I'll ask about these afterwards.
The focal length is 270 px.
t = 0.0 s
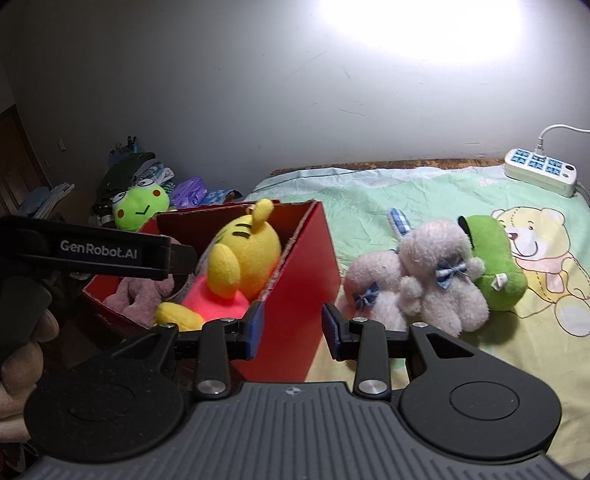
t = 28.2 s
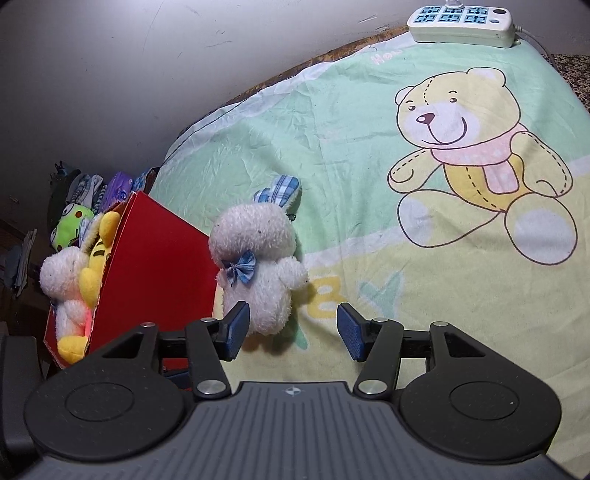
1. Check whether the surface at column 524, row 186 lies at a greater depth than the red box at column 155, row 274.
nope
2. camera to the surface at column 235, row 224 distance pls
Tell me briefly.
That's 8.9 inches.
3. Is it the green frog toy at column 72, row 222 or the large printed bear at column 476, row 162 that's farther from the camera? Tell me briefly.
the green frog toy
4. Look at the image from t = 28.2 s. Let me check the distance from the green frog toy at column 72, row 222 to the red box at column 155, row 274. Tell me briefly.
My estimate is 18.8 inches.
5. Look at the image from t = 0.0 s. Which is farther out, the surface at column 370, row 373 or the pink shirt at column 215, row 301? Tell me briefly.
The pink shirt at column 215, row 301 is the farther one.
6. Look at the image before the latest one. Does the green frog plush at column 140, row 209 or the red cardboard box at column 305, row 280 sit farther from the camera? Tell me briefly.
The green frog plush is farther.
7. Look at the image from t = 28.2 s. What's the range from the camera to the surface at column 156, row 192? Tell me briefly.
Approximately 21.9 inches.
